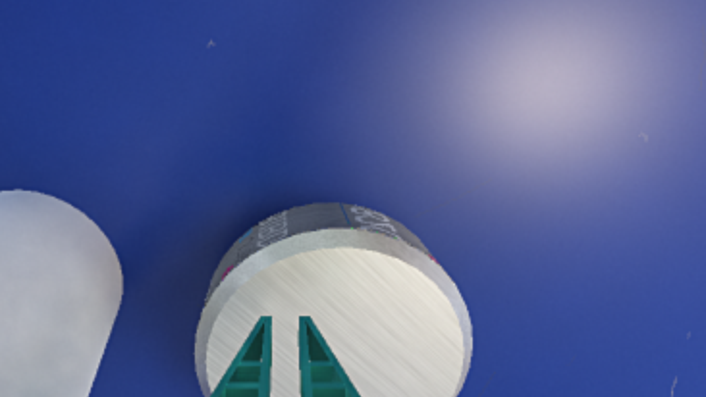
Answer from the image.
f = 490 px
pixel (396, 2) horizontal side vs hand - right
measured fingertip distance to the can at pixel (353, 305) - 2.9 cm
gripper advance needed to reach pixel (396, 2) - 5.7 cm
hand-cam up/down offset from the gripper's centerline to pixel (396, 2) - up by 7.4 cm
